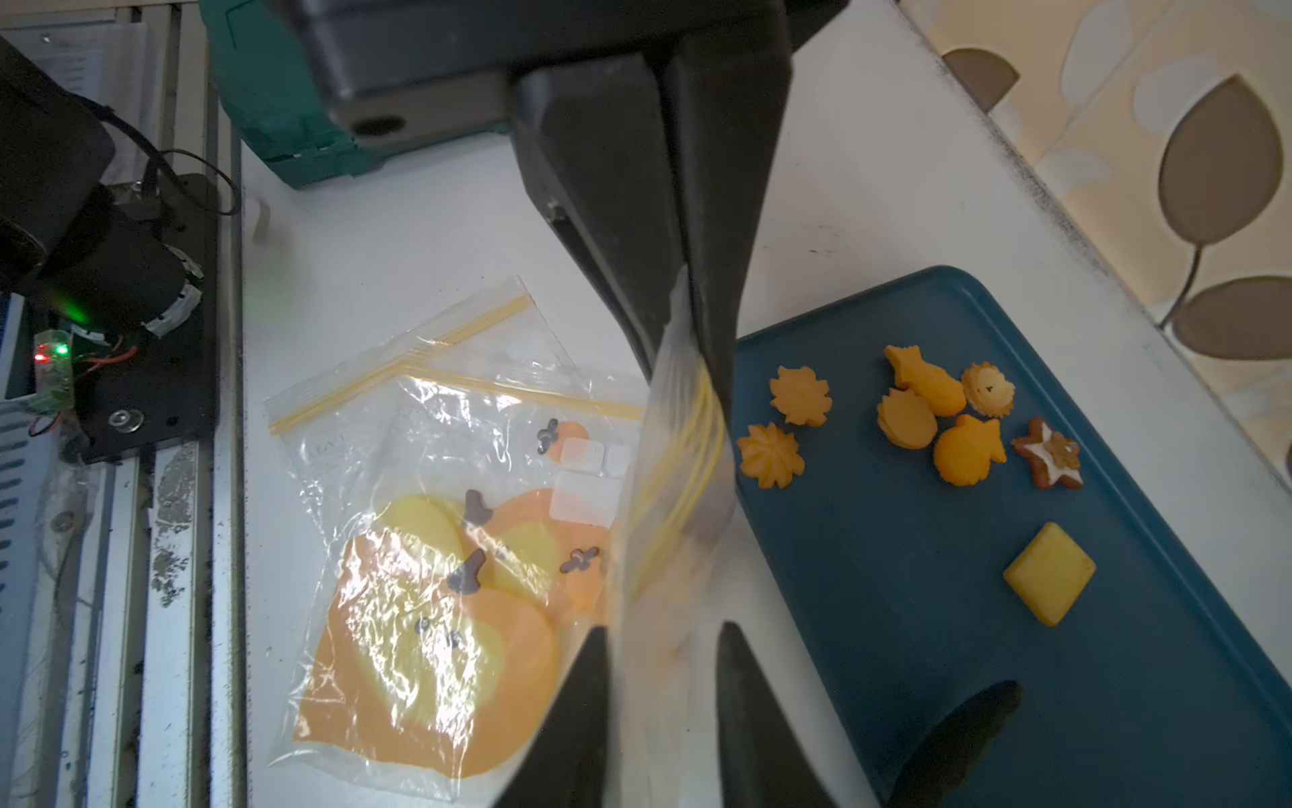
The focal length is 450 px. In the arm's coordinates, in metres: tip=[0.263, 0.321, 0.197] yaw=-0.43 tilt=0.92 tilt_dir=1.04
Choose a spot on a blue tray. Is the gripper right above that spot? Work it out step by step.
Blue tray: pixel (1155, 714)
Where the gripper would land: (615, 639)
Error right in the image ~ 0.328 m
Error up in the image ~ -0.037 m
Image right, in the arm's axes = (cos(yaw), sin(yaw)) = (cos(-0.43), sin(-0.43)) = (0.909, -0.417)
Image up, in the arm's axes = (-sin(yaw), cos(yaw)) = (0.417, 0.909)
Move = error right * image right + error up * image up = 0.328 * (0.909, -0.417) + (-0.037) * (0.417, 0.909) = (0.283, -0.170) m
Goal = tip + move = (0.263, 0.321) + (0.283, -0.170) = (0.546, 0.151) m
Length of the move = sqrt(0.283**2 + (-0.170)**2) = 0.330 m
Lined up (within 0.02 m)? 0.330 >= 0.02, so no
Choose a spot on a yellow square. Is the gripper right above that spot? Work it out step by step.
Yellow square: pixel (1052, 570)
Where the gripper would land: (615, 639)
Error right in the image ~ 0.275 m
Error up in the image ~ 0.039 m
Image right, in the arm's axes = (cos(yaw), sin(yaw)) = (cos(-0.43), sin(-0.43)) = (0.909, -0.417)
Image up, in the arm's axes = (-sin(yaw), cos(yaw)) = (0.417, 0.909)
Move = error right * image right + error up * image up = 0.275 * (0.909, -0.417) + 0.039 * (0.417, 0.909) = (0.266, -0.079) m
Goal = tip + move = (0.263, 0.321) + (0.266, -0.079) = (0.529, 0.242) m
Length of the move = sqrt(0.266**2 + (-0.079)**2) = 0.277 m
Lined up (within 0.02 m)? 0.277 >= 0.02, so no
